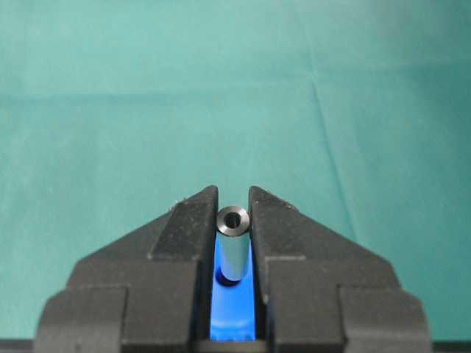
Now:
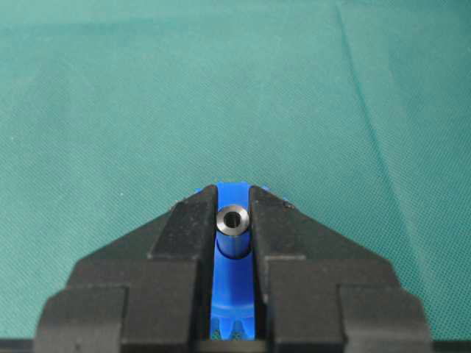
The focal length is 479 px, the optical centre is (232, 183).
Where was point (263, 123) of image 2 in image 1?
[252, 180]
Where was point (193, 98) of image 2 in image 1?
[197, 158]
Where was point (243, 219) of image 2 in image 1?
moved
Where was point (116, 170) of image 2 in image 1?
[134, 216]
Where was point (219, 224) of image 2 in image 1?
moved
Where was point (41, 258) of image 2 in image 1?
hidden
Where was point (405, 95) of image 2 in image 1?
[368, 158]
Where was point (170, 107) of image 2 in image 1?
[178, 165]
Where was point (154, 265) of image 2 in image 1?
on the gripper
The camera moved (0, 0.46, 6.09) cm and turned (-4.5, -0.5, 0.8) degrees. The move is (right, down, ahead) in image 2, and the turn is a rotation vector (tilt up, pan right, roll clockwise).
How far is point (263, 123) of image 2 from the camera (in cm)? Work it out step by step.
Match in image 1: (252, 180)
Lens distortion: small
Corrected for the turn = (252, 180) rotated by (4.5, 0.5, -0.8) degrees = (256, 142)
Parallax in y = 142 - 123 = 19 px
Pixels from centre = 142 - 183 = -41 px
Depth = (focal length · move down - pixels from centre · move ahead) / parallax = (479 · 0.46 - (-41) · 6.09) / 19 = (220.34 - (-249.69)) / 19 = 470.03 / 19 = 24.7 cm
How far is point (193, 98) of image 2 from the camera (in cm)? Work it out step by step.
Match in image 1: (197, 158)
Lens distortion: small
Corrected for the turn = (197, 158) rotated by (4.5, 0.5, -0.8) degrees = (200, 121)
Parallax in y = 121 - 98 = 23 px
Pixels from centre = 121 - 183 = -62 px
Depth = (focal length · move down - pixels from centre · move ahead) / parallax = (479 · 0.46 - (-62) · 6.09) / 23 = (220.34 - (-377.58)) / 23 = 597.92 / 23 = 26.0 cm
